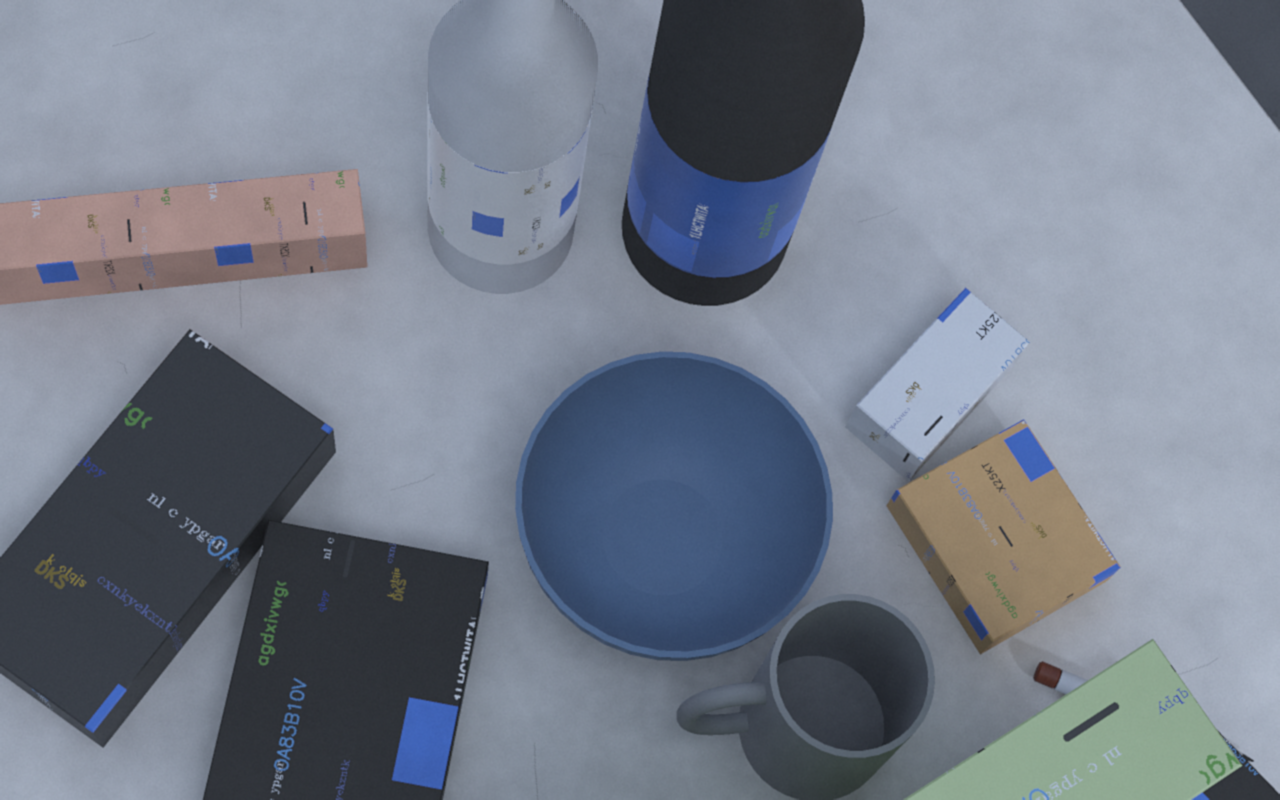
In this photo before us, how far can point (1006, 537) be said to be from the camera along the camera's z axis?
118.3cm

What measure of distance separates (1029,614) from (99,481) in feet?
1.485

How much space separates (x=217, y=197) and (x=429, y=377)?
0.138 m

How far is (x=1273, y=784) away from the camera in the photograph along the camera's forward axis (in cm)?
118.3

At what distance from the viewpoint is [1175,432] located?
1240 mm

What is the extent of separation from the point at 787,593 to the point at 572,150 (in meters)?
0.236

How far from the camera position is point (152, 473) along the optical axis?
114.7cm

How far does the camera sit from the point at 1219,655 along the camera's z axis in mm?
1203

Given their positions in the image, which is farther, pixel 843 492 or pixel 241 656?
pixel 843 492

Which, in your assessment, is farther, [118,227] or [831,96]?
[118,227]

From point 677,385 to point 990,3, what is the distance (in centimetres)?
30.2

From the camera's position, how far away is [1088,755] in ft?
2.873

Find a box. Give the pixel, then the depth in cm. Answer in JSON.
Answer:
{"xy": [936, 384], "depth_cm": 119.9}

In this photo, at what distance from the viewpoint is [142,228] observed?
3.871 feet

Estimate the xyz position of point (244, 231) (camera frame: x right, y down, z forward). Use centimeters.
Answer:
(-19.5, -8.3, 118.4)

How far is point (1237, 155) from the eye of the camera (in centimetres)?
129.6

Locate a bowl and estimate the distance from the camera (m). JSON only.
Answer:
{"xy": [673, 505], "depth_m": 1.200}

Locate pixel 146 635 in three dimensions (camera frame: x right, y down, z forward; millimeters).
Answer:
(-230, 110, 1121)

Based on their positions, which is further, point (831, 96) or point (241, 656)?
point (241, 656)
